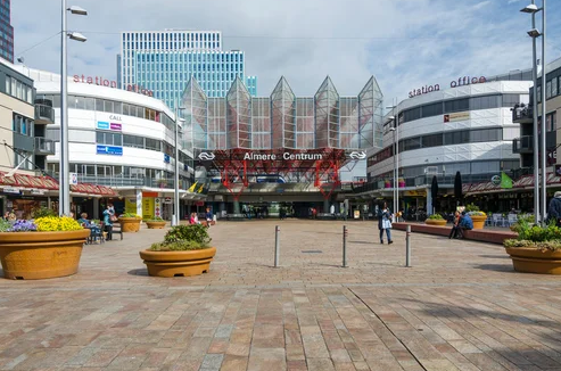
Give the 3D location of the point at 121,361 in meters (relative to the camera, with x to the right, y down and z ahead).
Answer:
(-1.44, 1.58, 3.93)

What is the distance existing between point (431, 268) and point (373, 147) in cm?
5426

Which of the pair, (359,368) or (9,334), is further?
(9,334)

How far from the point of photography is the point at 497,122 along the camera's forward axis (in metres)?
50.1

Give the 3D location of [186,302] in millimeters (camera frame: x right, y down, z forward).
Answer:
(-1367, 1688, 6359)

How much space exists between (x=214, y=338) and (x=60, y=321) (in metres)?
2.06

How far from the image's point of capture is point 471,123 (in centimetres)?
5117

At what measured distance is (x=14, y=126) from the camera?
34056mm

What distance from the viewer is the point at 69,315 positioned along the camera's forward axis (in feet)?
18.1

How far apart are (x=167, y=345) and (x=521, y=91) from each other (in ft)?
178

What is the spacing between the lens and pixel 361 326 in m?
5.10

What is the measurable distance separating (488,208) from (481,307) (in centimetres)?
4604

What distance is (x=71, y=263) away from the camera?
8.71m

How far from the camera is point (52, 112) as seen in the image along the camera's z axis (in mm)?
39755

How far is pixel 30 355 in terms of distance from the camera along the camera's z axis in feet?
13.3

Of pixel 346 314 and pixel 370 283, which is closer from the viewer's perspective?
pixel 346 314

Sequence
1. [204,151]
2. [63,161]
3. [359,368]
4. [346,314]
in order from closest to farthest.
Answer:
[359,368] < [346,314] < [63,161] < [204,151]

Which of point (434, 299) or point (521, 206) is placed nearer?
point (434, 299)

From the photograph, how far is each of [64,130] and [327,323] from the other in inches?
413

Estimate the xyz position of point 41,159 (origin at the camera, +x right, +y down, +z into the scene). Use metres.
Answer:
(-21.31, -2.28, 39.25)

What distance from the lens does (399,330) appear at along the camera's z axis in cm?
490

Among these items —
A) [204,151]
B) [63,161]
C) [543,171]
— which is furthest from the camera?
[204,151]

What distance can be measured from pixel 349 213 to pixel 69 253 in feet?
222
